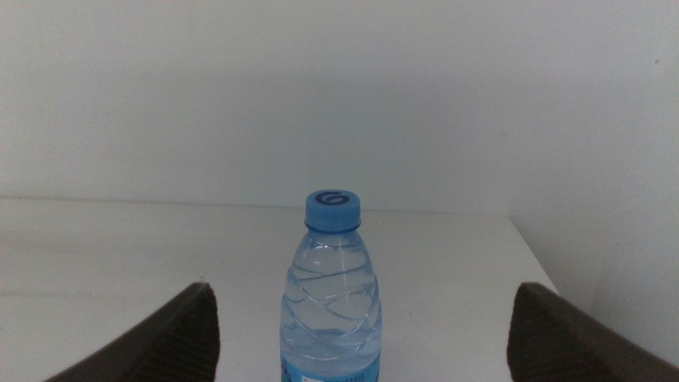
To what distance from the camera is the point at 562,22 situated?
56.0cm

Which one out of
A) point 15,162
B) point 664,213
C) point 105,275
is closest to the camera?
point 105,275

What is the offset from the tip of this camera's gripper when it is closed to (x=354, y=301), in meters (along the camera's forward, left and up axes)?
(0.150, -0.002, -0.031)

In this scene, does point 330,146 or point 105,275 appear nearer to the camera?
point 105,275

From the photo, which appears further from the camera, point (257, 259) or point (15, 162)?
point (15, 162)

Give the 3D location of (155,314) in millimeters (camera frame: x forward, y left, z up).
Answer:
(97, 37, -25)

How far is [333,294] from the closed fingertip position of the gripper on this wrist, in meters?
0.150

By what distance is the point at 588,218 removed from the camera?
650 mm

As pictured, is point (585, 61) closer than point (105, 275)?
No

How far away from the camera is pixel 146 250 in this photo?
1.740 feet

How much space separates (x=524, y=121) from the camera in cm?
60.6

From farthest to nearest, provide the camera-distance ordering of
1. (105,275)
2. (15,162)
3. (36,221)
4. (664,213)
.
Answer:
(15,162) > (36,221) > (664,213) > (105,275)

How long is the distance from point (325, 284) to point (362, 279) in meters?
0.022

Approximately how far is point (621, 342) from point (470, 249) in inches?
19.32

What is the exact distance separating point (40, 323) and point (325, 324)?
0.279 m

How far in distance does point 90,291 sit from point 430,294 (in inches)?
12.70

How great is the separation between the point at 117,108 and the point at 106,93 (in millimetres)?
22

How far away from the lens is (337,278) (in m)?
0.264

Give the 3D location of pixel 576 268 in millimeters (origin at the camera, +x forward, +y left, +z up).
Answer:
(681, -334, -111)

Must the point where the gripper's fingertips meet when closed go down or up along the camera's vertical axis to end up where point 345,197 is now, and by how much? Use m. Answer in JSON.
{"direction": "up", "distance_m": 0.027}

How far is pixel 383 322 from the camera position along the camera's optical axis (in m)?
0.429

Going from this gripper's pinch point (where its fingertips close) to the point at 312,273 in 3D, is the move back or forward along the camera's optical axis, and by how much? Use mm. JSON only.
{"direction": "forward", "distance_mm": 150}

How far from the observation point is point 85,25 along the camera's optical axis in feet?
1.919

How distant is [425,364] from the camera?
38.2cm

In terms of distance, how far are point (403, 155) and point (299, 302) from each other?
1.278ft

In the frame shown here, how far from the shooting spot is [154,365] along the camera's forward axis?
8.3 centimetres

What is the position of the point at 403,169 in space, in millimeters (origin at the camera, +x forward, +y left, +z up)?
(639, -85, 28)
